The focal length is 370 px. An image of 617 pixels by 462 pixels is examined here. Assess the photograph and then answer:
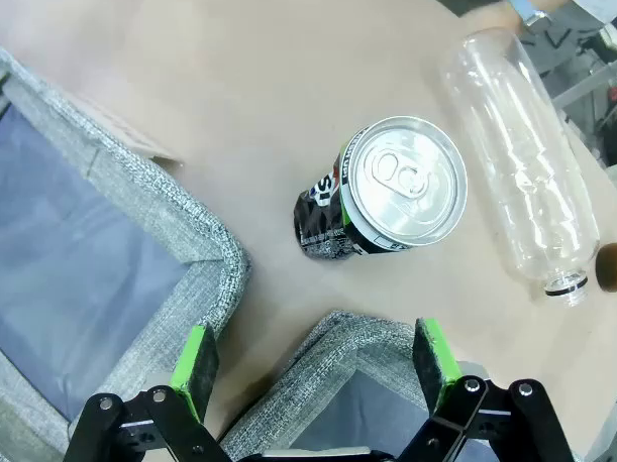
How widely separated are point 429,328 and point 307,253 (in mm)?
139

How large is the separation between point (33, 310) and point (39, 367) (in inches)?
1.75

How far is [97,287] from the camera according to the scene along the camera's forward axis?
0.744ft

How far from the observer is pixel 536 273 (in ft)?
0.917

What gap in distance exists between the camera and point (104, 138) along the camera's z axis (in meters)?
0.149

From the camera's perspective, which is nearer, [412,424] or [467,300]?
[412,424]

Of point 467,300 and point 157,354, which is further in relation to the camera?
point 467,300

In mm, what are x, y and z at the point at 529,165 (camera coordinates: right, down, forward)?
(178, -53, 256)

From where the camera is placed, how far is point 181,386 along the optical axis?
0.102 meters

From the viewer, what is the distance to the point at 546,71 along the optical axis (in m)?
1.363

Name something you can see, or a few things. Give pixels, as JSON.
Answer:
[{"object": "capless clear plastic bottle", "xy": [523, 167]}]

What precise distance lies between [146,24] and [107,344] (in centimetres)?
26.6

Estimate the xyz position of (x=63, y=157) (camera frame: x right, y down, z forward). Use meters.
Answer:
(-0.187, -0.057, 0.233)

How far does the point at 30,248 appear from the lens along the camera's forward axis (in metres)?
0.222

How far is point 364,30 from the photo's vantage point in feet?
0.971

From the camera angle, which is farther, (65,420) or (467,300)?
(467,300)

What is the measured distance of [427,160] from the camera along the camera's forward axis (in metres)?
0.145

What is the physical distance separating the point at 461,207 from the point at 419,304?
0.464 feet
